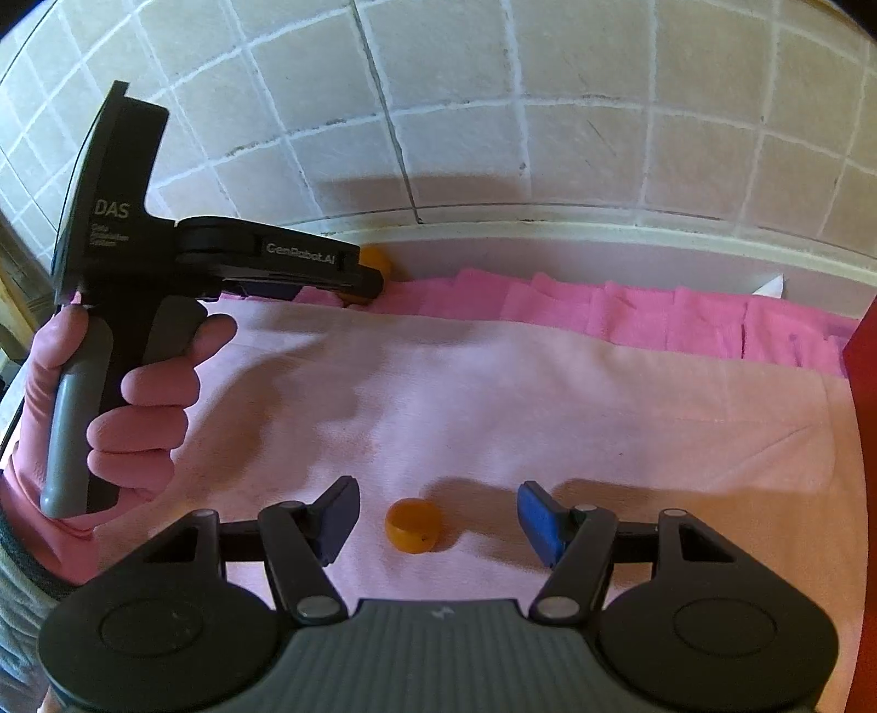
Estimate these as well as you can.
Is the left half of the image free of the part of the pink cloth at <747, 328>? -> yes
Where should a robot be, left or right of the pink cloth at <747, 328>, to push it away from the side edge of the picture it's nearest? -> right
